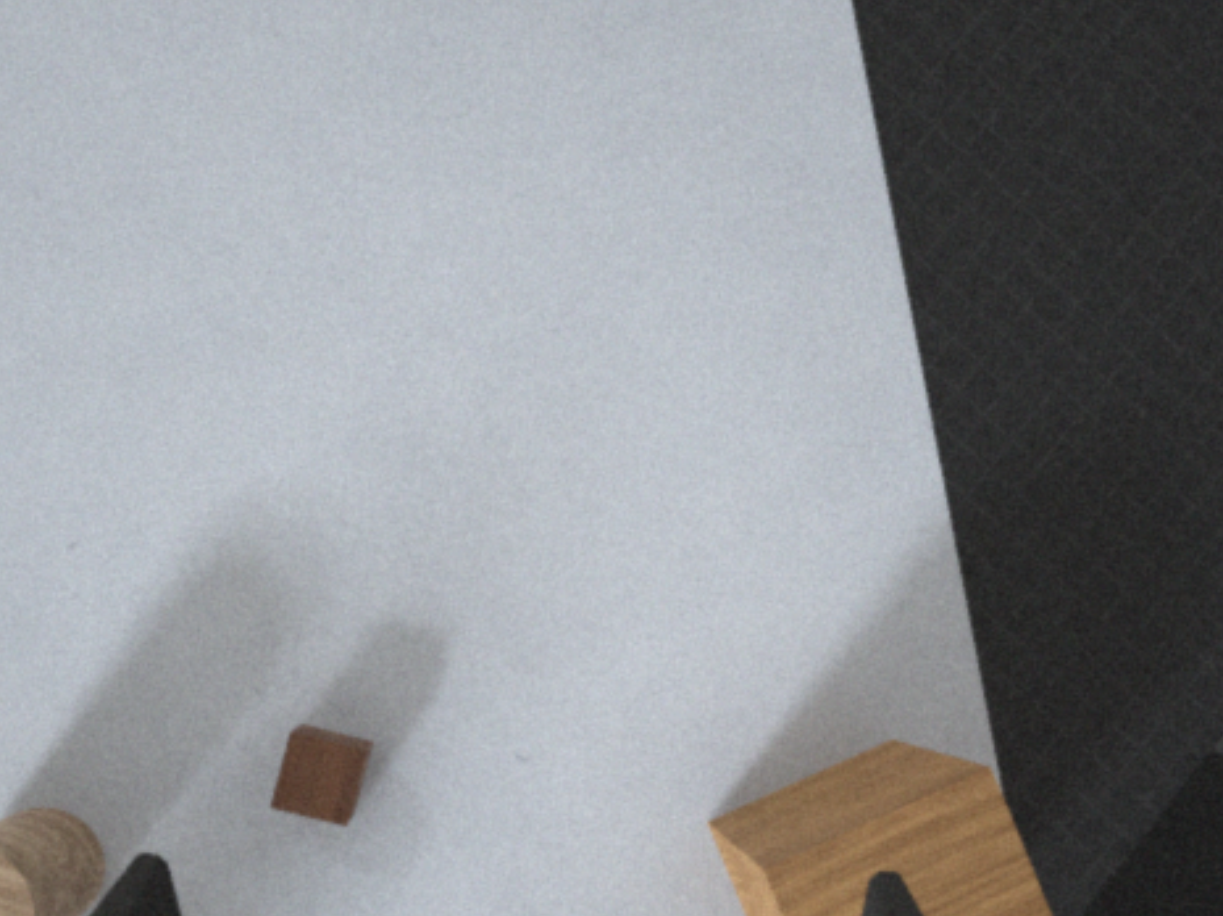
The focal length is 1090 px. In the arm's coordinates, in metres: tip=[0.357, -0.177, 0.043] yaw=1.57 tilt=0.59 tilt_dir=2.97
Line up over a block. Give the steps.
Block: pixel (322, 775)
Going straight down, the gripper lands at: (490, 758)
Gap right in the image ~ -0.038 m
Gap up in the image ~ -0.002 m
Image right, in the arm's axes = (cos(yaw), sin(yaw)) = (cos(1.57), sin(1.57)) = (0.001, 1.000)
Image up, in the arm's axes = (-sin(yaw), cos(yaw)) = (-1.000, 0.001)
Move = gap right * image right + gap up * image up = -0.038 * (0.001, 1.000) + (-0.002) * (-1.000, 0.001) = (0.002, -0.038) m
Goal = tip + move = (0.357, -0.177) + (0.002, -0.038) = (0.359, -0.215) m
Length of the move = sqrt(0.002**2 + (-0.038)**2) = 0.038 m
Lined up to begin with (within 0.02 m)? 0.038 >= 0.02, so no
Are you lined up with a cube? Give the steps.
Cube: pixel (945, 859)
Going straight down, the gripper lands at: (490, 758)
Gap right in the image ~ 0.090 m
Gap up in the image ~ -0.013 m
Image right, in the arm's axes = (cos(yaw), sin(yaw)) = (cos(1.57), sin(1.57)) = (0.001, 1.000)
Image up, in the arm's axes = (-sin(yaw), cos(yaw)) = (-1.000, 0.001)
Move = gap right * image right + gap up * image up = 0.090 * (0.001, 1.000) + (-0.013) * (-1.000, 0.001) = (0.013, 0.090) m
Goal = tip + move = (0.357, -0.177) + (0.013, 0.090) = (0.370, -0.087) m
Length of the move = sqrt(0.013**2 + 0.090**2) = 0.091 m
Lined up (within 0.02 m)? 0.091 >= 0.02, so no
